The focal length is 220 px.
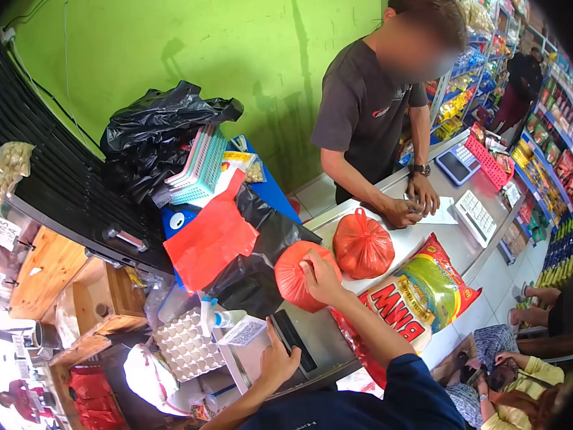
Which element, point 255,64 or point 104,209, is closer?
point 104,209

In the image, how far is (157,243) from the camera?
2.666 feet

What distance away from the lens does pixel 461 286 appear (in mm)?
402

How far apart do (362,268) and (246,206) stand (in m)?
0.37

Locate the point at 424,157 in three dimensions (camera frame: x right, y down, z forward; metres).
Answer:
(0.480, -0.201, 0.639)

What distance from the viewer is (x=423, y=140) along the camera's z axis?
2.030 ft

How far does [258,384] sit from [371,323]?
26.3cm

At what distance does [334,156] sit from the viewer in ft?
2.08

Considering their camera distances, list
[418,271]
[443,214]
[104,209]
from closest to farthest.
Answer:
1. [418,271]
2. [104,209]
3. [443,214]

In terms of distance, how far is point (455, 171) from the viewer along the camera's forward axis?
921 mm

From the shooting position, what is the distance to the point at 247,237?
0.64 meters

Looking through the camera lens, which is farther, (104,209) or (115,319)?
(115,319)

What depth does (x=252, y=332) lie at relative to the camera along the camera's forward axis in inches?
20.29

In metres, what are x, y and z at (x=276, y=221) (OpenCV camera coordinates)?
(-0.029, 0.019, 0.670)

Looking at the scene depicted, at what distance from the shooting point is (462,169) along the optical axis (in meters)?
0.90

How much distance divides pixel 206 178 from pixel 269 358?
55.0 cm

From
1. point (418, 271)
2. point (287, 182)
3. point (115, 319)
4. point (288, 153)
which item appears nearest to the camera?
point (418, 271)

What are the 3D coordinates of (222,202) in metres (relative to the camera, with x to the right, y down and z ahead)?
(-0.212, -0.043, 0.711)

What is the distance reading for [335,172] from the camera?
2.102 feet

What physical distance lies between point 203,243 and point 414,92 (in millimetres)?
867

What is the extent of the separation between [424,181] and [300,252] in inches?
19.30

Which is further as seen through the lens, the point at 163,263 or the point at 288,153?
the point at 288,153

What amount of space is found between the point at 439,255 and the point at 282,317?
1.558 ft
